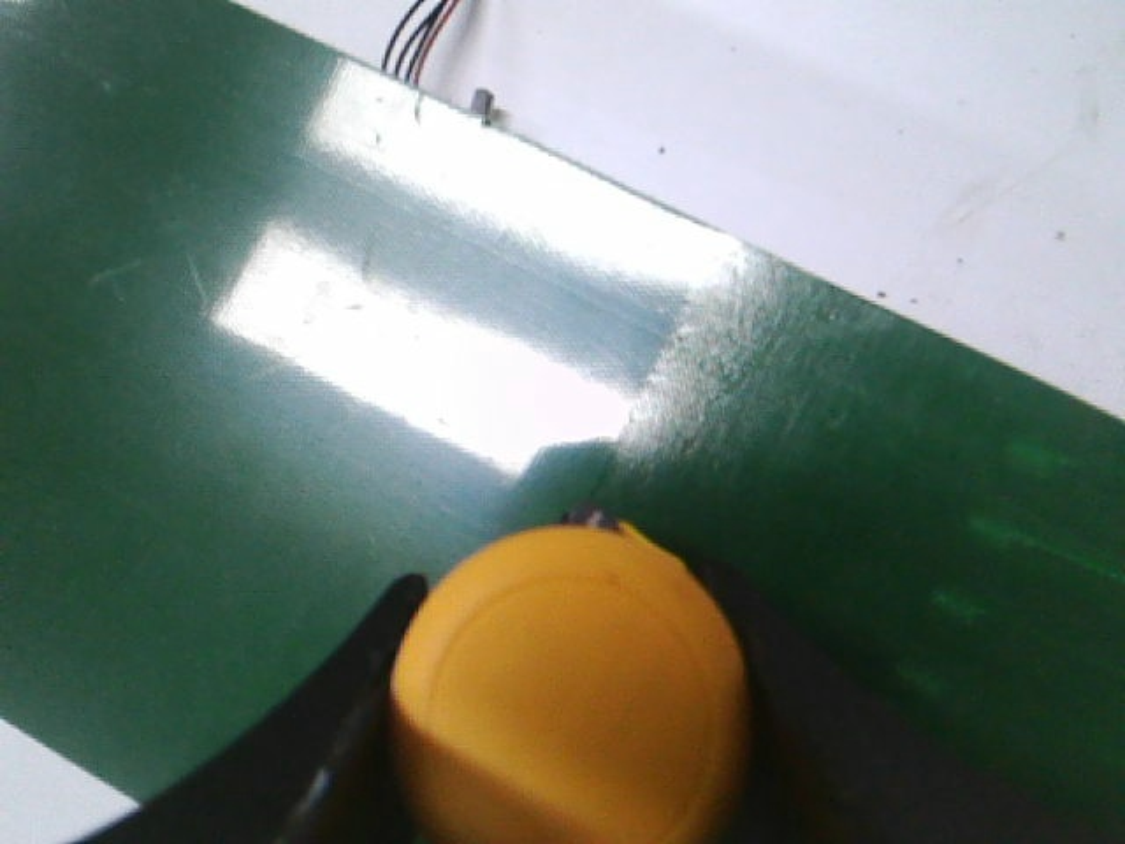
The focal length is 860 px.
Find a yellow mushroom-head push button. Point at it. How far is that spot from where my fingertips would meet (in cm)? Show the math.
Where the fingertips would meet: at (573, 637), depth ≈ 11.7 cm
Yellow mushroom-head push button: at (572, 698), depth ≈ 8.4 cm
Forward = object depth − fingertip depth = 8.4 − 11.7 = -3.3 cm
Right of the fingertips ≈ 0.0 cm
Down from the fingertips ≈ -0.3 cm
Straight-line distance = √(forward² + right² + down²) = √((-3.3)² + 0.0² + (-0.3)²) = 3.3 cm
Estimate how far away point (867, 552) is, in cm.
15.5
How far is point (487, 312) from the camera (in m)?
0.166
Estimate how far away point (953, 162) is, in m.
0.228
